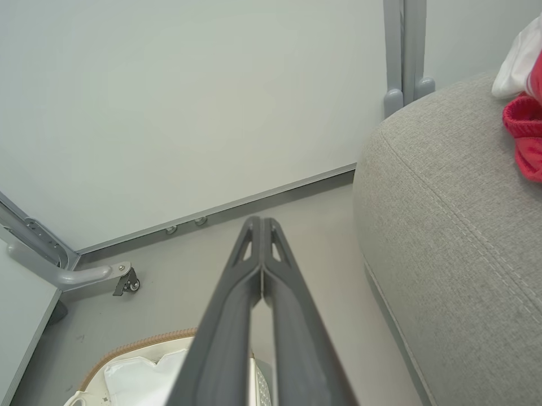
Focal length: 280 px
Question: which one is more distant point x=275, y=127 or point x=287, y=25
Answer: Point x=275, y=127 is further.

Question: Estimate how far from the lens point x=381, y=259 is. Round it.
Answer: 14 in, roughly.

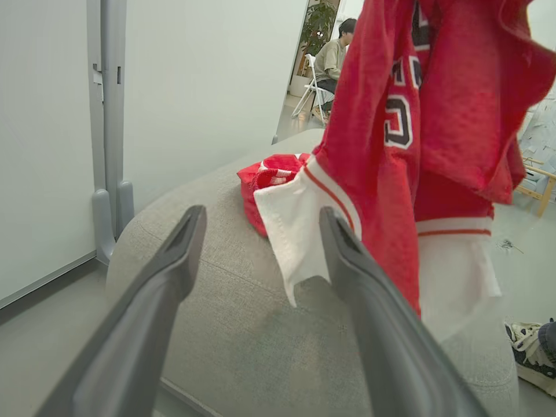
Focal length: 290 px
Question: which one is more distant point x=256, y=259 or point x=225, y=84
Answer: Point x=225, y=84 is further.

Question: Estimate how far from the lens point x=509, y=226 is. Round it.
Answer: 66 in, roughly.

